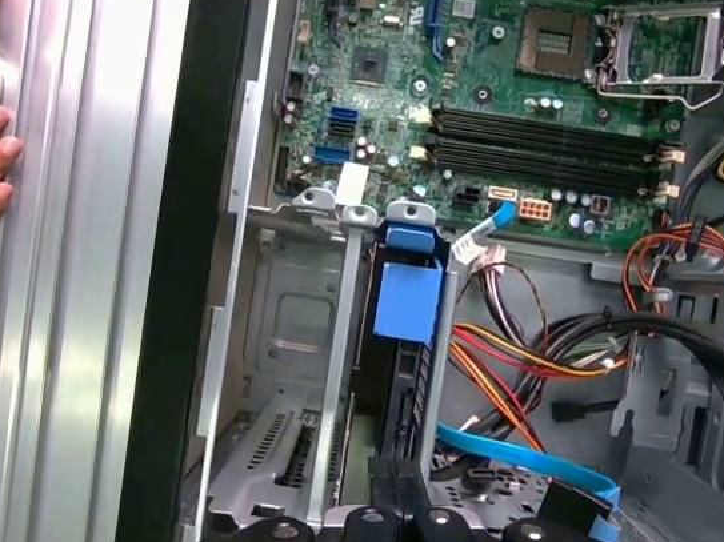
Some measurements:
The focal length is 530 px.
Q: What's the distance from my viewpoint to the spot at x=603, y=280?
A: 330 millimeters, roughly.
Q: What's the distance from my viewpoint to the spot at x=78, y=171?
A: 345 millimeters, roughly.
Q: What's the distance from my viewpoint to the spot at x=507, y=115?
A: 322 millimeters, roughly.
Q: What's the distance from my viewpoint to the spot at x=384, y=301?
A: 185 millimeters, roughly.
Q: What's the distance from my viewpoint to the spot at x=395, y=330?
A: 186 millimeters, roughly.
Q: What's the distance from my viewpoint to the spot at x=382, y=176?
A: 324 millimeters, roughly.
